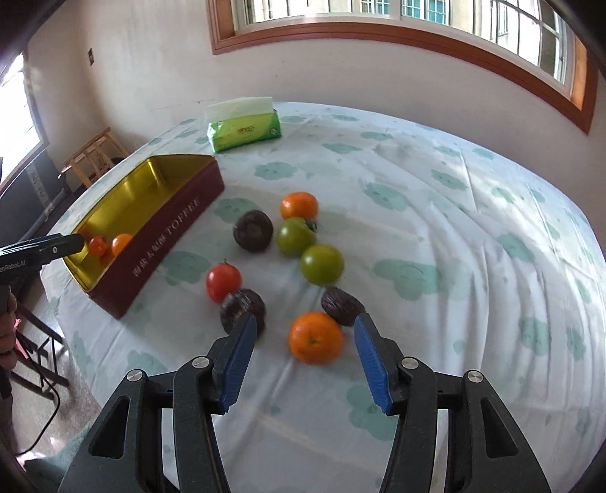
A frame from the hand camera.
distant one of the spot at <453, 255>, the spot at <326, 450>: the spot at <453, 255>
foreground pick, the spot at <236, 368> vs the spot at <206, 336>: the spot at <236, 368>
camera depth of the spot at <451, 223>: 24.3 cm
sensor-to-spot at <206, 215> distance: 27.7 cm
